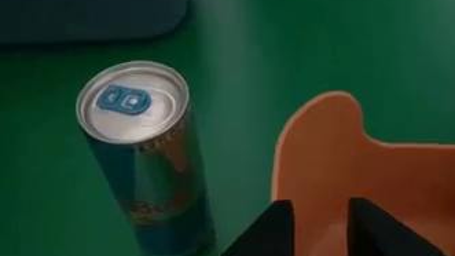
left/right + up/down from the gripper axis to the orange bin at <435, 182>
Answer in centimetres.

9.6 centimetres right and 6.8 centimetres down

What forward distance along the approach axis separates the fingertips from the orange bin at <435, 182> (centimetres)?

16.3 centimetres

